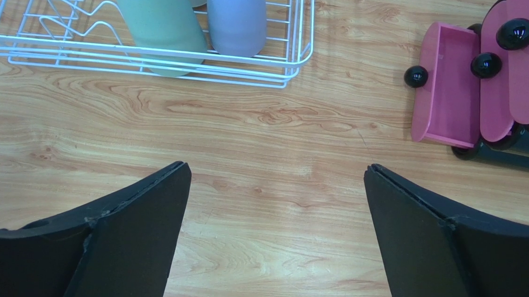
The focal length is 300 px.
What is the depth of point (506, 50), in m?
0.303
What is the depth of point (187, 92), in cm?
41.9
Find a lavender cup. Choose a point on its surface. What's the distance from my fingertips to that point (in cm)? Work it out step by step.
Where the fingertips would meet: at (275, 169), depth ≈ 14.9 cm
Lavender cup: at (236, 3), depth ≈ 32.0 cm
Ahead = object depth - fingertip depth = 32.0 - 14.9 = 17.1 cm
Right of the fingertips ≈ -4.3 cm
Down from the fingertips ≈ -15.7 cm
Total distance = sqrt(ahead^2 + right^2 + down^2) = sqrt(17.1^2 + (-4.3)^2 + (-15.7)^2) = 23.6 cm
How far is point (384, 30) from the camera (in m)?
0.466
